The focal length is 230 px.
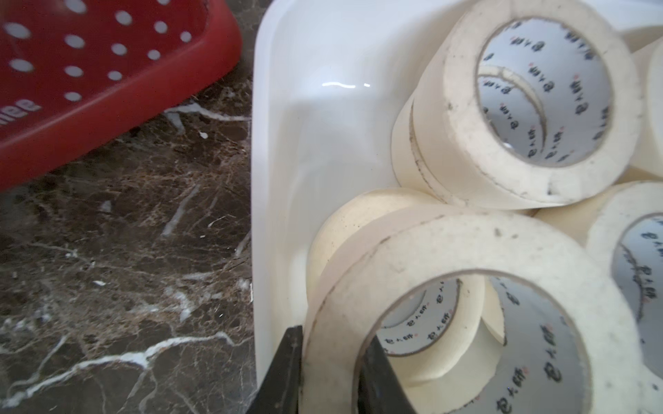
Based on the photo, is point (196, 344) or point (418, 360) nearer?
point (418, 360)

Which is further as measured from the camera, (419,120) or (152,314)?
(152,314)

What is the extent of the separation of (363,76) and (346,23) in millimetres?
42

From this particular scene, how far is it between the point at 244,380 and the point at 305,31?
0.22 metres

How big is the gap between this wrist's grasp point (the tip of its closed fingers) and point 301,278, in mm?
80

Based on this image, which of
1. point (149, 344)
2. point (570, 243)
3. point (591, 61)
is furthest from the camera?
point (149, 344)

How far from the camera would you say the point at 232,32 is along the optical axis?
0.531ft

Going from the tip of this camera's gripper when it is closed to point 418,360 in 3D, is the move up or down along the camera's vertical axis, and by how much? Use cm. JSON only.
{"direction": "down", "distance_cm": 3.8}

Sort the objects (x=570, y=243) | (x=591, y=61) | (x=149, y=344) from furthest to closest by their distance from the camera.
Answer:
(x=149, y=344), (x=591, y=61), (x=570, y=243)

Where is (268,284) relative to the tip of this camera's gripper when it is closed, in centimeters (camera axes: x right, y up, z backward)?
(-2.8, 1.7, -1.1)

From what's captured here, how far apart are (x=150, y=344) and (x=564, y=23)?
31.9 cm

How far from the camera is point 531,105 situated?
16.3 cm

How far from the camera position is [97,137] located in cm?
15.1

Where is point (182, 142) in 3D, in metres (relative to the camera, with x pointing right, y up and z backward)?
(-0.113, 0.046, -0.178)

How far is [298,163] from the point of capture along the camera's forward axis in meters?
0.18

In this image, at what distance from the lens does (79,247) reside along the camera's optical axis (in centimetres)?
16.3

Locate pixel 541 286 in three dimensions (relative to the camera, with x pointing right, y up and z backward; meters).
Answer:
(0.067, -0.023, -0.073)

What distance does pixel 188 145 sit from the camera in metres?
0.18

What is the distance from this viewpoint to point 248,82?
0.19m

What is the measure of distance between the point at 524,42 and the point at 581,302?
0.14m

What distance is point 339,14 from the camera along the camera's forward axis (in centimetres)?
13.9

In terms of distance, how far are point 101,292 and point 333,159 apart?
7.41 inches

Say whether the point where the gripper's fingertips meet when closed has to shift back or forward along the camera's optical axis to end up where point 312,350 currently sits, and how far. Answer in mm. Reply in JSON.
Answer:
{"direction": "back", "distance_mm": 25}

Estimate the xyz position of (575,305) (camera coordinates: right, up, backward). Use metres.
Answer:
(0.078, -0.029, -0.074)

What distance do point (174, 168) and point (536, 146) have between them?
26.5 centimetres

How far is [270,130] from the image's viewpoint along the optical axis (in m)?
0.12

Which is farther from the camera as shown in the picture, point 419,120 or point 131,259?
point 131,259
